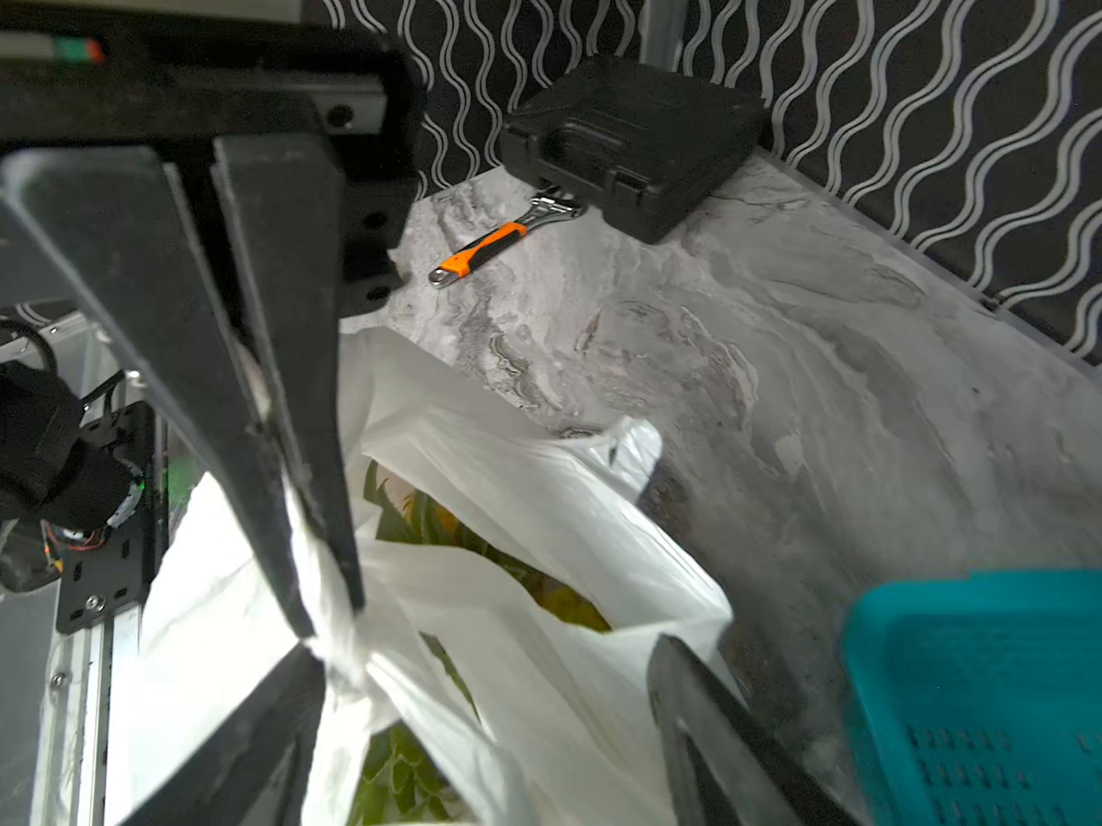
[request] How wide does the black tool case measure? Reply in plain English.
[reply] The black tool case is approximately 9.1 inches in width.
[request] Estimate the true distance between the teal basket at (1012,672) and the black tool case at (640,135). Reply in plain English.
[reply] The actual distance between the teal basket at (1012,672) and the black tool case at (640,135) is close to 18.8 inches.
